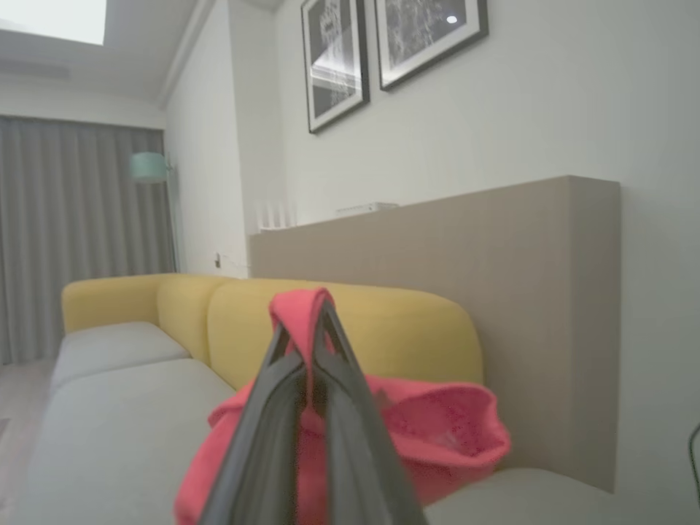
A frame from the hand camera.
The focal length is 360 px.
**Question:** Estimate how far from the lens point (359, 33) is. In centimetres, please. Just the number.
**Answer:** 143

**Question:** what is distance between the beige wall panel at (496, 249) and point (89, 458)
In centimetres, please. Just the number.
**Answer:** 97

**Question:** Depth estimate for the beige wall panel at (496, 249), please. In centimetres, please. Just the number.
**Answer:** 79

**Question:** I'd like to know which is nearer the camera: point (5, 424) or point (615, 362).
**Answer:** point (615, 362)

**Question:** Estimate the camera's range to point (79, 159). In centimetres, please. Just the number.
**Answer:** 291

**Question:** Taking 30 centimetres as the threshold, is point (89, 458) beyond it from the camera? True or false?
**Answer:** True.

